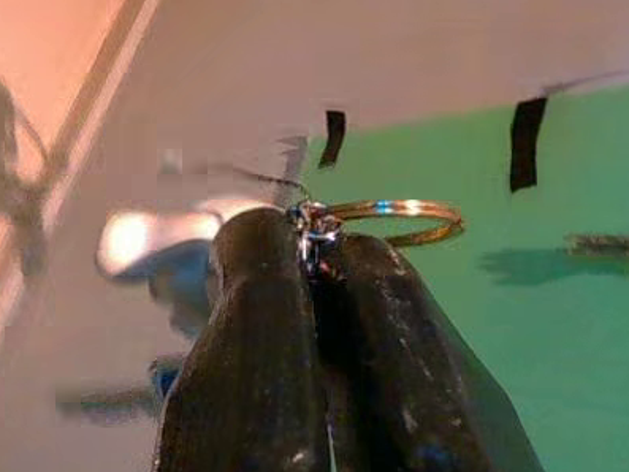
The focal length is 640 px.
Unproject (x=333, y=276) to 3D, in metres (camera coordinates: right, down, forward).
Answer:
(0.002, 0.005, 0.084)

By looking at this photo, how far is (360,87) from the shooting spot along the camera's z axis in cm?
49.3

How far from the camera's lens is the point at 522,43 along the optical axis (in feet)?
1.334

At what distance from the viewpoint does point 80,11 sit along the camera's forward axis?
2.950ft

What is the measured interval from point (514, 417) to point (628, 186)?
0.284 metres

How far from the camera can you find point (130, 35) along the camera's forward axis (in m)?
0.877

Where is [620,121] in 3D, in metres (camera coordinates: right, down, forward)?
(0.154, -0.059, 0.335)

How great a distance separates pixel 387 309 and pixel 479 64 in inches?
15.07

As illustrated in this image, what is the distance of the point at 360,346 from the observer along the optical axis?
7.0 cm

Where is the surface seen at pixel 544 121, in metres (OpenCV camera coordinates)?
(0.127, -0.065, 0.366)

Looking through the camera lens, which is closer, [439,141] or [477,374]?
[477,374]

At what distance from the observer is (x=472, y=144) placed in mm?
391

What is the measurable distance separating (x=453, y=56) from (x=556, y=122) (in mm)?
109

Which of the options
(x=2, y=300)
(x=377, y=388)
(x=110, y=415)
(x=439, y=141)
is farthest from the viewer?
(x=2, y=300)

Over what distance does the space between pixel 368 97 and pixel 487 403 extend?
43.3cm

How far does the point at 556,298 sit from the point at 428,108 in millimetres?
169

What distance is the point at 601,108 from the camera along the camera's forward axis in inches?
13.62

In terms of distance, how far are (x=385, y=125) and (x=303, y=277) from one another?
384 millimetres

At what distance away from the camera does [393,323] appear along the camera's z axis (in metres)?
0.070

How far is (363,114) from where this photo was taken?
47.4 centimetres

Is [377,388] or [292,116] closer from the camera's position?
[377,388]

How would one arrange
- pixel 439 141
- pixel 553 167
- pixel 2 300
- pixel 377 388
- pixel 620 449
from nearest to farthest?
pixel 377 388 < pixel 620 449 < pixel 553 167 < pixel 439 141 < pixel 2 300

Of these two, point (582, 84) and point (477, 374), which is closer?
point (477, 374)
